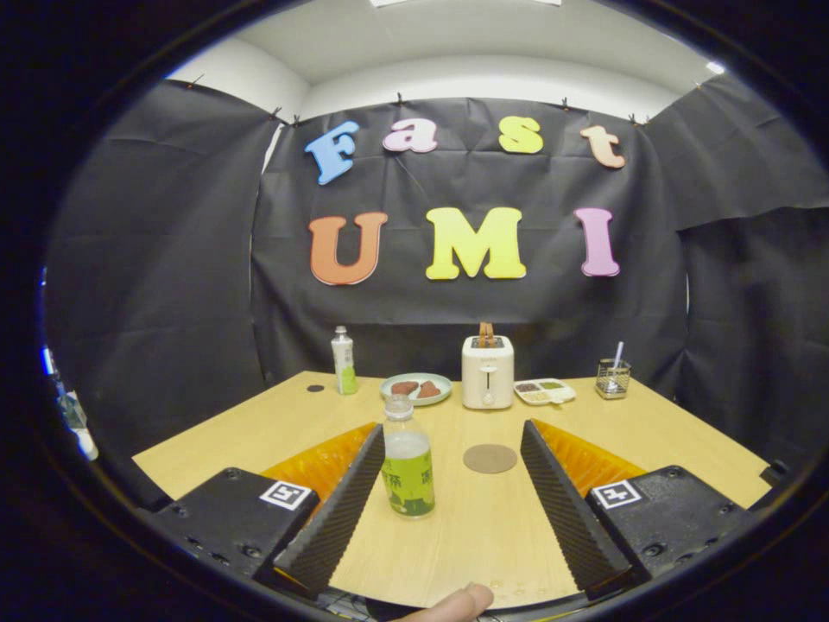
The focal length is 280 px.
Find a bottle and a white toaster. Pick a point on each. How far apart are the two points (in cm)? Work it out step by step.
Bottle: at (408, 463), depth ≈ 24.6 cm
White toaster: at (488, 348), depth ≈ 65.0 cm
Gap across the image ≈ 15.3 cm
Depth gap = 65.0 - 24.6 = 40.4 cm
Distance = √(gap across the image² + depth gap²) = √(15.3² + 40.4²) = 43.2 cm
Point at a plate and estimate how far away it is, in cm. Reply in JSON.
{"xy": [442, 383], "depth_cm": 80.0}
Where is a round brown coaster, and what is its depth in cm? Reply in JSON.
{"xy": [488, 459], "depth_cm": 40.6}
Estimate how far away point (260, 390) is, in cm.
88.1
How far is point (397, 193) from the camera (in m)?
0.939
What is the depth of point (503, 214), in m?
0.937
